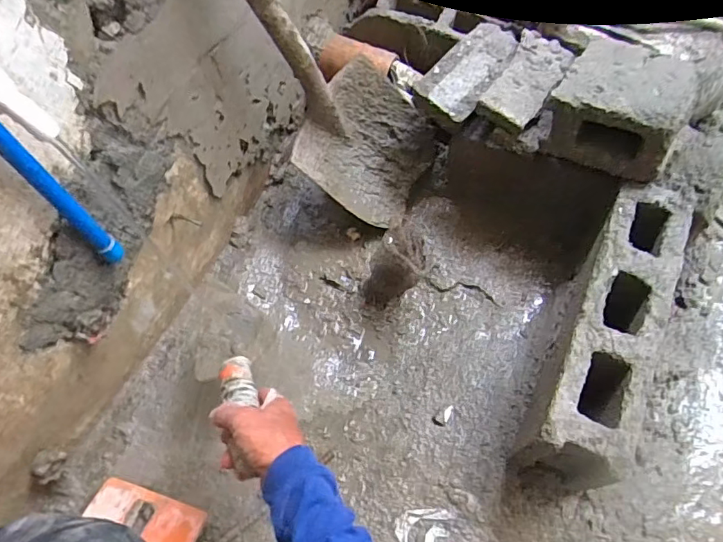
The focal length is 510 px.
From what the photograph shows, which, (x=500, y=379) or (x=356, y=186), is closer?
(x=500, y=379)

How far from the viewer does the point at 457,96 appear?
791mm

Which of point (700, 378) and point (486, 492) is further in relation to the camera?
point (700, 378)

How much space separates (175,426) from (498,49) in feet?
2.549

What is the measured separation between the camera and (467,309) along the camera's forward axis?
83.9 cm

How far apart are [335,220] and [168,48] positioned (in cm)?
40.6

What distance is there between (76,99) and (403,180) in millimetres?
534

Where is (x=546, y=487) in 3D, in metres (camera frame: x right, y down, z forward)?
(0.243, 0.284, 0.666)

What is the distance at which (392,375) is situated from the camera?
0.791 metres

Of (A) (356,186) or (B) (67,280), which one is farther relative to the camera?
(A) (356,186)

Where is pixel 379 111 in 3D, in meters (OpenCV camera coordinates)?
(0.032, -0.276, 0.881)

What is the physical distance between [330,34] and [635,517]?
2.898 feet

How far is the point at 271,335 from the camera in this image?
0.652 meters

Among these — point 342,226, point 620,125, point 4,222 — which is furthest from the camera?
point 342,226

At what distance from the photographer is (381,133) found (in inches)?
35.06

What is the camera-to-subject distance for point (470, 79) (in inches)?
31.68

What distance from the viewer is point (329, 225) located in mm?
928

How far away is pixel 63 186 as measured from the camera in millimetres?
559

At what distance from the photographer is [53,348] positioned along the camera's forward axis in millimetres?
627

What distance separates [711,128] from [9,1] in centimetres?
114.8

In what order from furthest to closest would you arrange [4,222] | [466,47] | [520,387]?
[466,47] → [520,387] → [4,222]

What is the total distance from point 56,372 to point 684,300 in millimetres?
921

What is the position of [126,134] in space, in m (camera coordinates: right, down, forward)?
(-0.279, -0.162, 0.609)
